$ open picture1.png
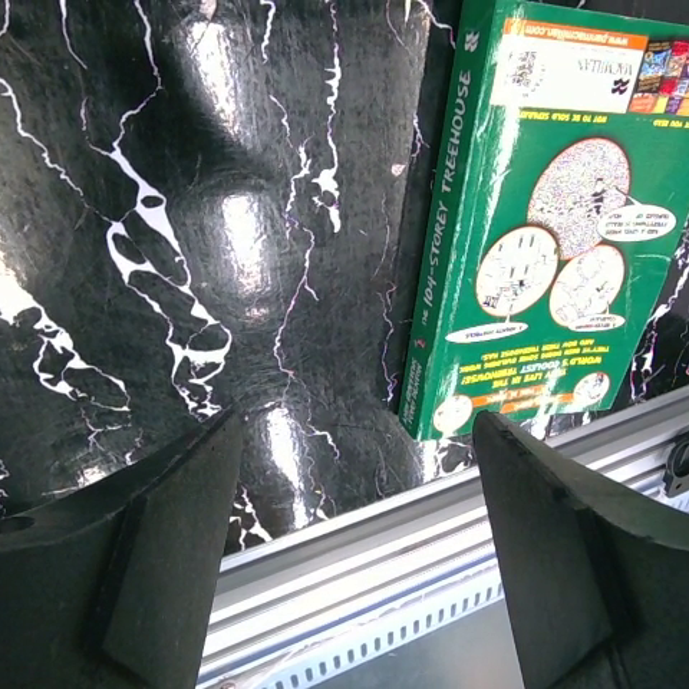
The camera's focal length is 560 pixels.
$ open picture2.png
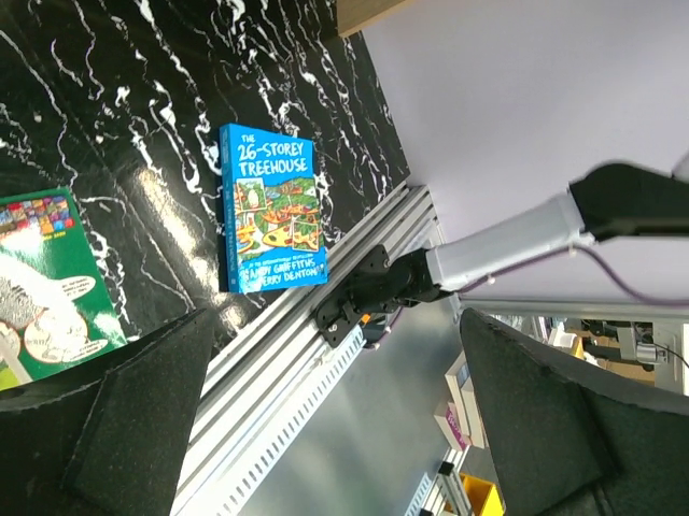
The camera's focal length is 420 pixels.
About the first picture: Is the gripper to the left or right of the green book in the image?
Left
